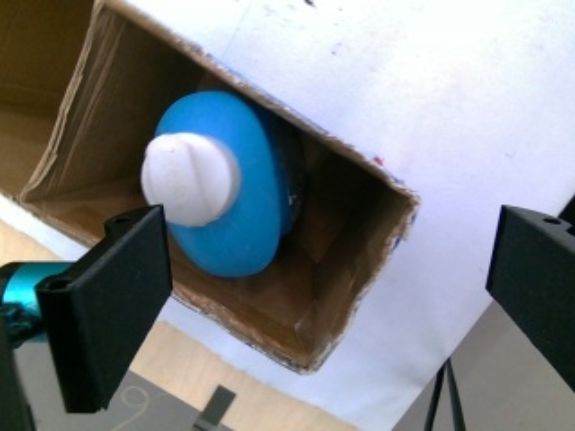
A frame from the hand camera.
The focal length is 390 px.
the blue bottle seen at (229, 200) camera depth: 14 centimeters
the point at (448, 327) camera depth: 34 centimeters
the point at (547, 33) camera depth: 29 centimeters
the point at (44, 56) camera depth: 28 centimeters
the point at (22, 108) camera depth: 28 centimeters
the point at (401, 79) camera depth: 30 centimeters
